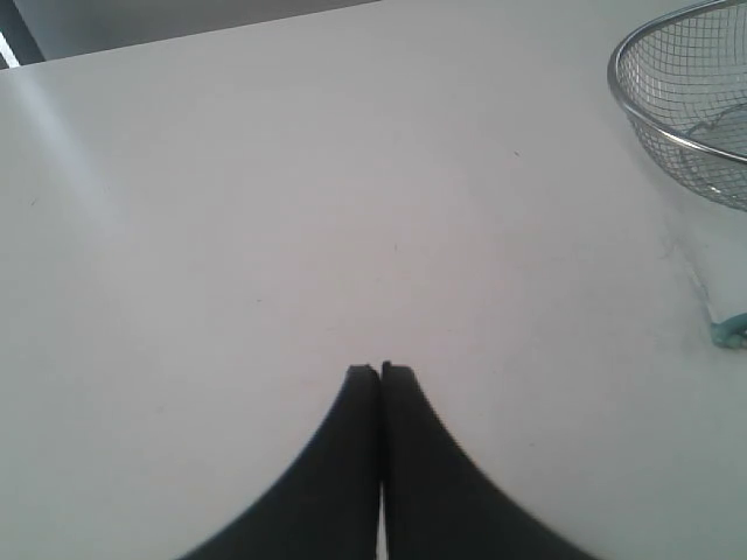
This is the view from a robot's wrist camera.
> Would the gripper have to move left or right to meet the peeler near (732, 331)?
right
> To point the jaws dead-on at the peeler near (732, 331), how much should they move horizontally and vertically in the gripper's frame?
6.5 inches to the right, 2.2 inches down
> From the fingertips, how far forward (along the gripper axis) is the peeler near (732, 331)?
approx. 5.5 inches
